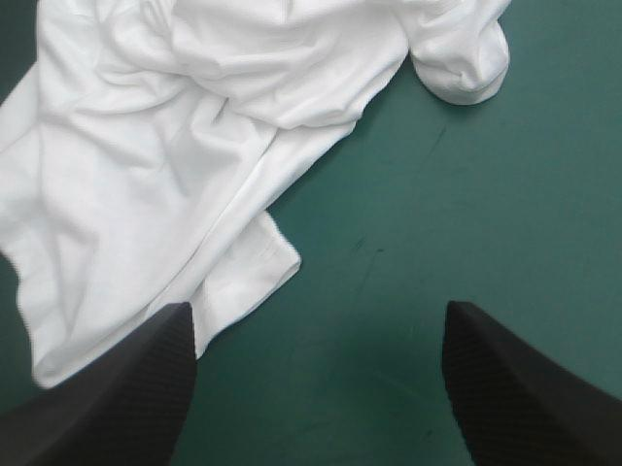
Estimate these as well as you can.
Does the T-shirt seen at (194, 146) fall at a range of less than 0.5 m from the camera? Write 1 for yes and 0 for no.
1
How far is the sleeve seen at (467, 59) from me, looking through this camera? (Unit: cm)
About 28.6 cm
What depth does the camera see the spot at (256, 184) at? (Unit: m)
About 0.302 m
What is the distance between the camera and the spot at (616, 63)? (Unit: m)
About 0.299 m
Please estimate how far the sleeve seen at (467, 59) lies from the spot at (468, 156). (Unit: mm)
About 58 mm
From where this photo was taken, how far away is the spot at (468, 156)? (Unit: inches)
About 11.8 in
